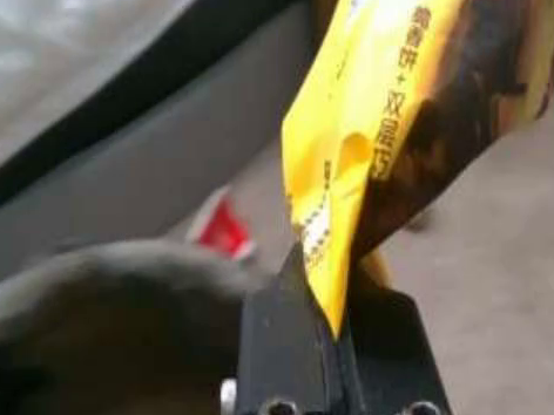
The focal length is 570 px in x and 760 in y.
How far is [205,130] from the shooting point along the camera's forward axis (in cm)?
120.9

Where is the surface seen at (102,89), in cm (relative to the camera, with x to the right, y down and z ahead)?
(-31.8, -15.9, 105.4)

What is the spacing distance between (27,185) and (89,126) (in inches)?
5.36

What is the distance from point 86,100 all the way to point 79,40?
85 mm

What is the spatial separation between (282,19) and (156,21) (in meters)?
0.374

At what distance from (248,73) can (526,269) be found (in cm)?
66.7

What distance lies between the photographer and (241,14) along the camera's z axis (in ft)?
4.175

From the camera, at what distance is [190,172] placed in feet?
3.932

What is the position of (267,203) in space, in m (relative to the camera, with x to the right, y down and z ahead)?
(-0.023, -0.004, 1.203)

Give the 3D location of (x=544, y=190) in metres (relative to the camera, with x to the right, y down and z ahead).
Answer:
(0.463, -0.021, 1.011)

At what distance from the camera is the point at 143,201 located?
44.28 inches

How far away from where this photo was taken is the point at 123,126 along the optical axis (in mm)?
1100

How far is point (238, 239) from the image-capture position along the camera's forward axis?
107.9 cm

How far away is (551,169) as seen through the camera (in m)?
1.051

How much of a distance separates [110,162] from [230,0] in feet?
1.248

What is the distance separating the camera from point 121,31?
103.8cm

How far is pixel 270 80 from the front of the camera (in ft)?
4.436
